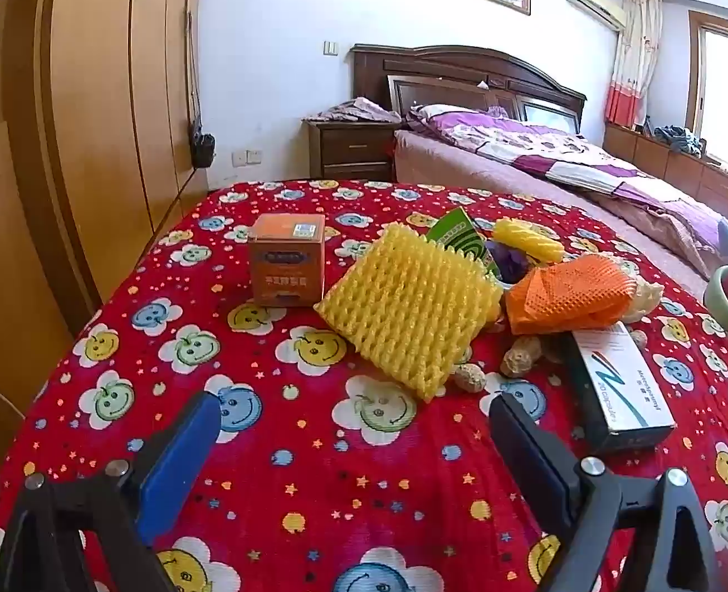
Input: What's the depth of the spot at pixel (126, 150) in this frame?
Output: Roughly 600 millimetres.
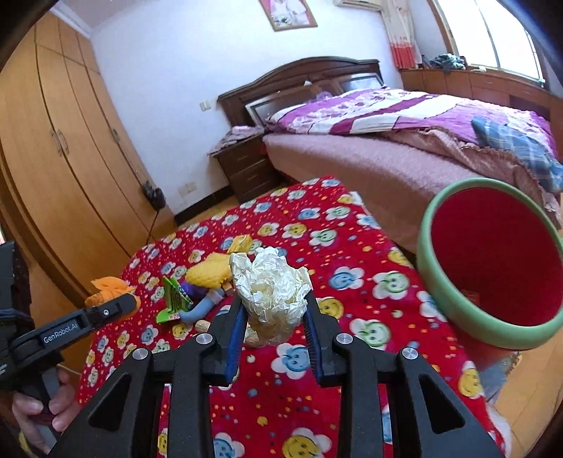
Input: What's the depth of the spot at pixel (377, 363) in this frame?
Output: Roughly 64 millimetres.
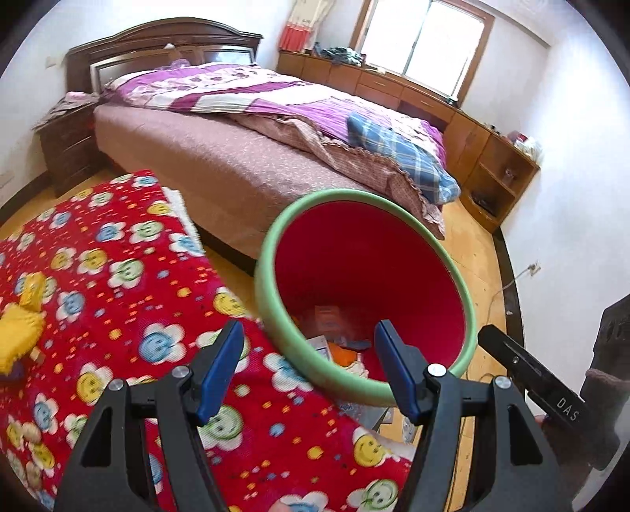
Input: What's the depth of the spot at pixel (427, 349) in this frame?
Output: Roughly 266 millimetres.
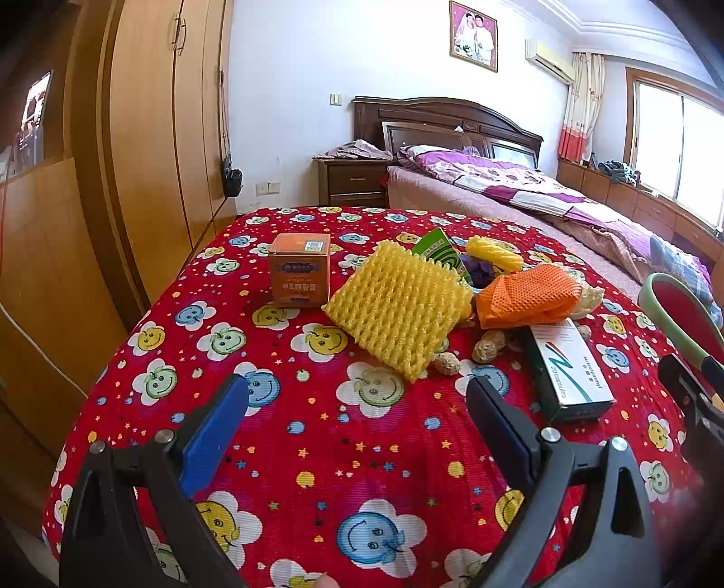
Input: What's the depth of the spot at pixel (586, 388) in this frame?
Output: Roughly 121 millimetres.
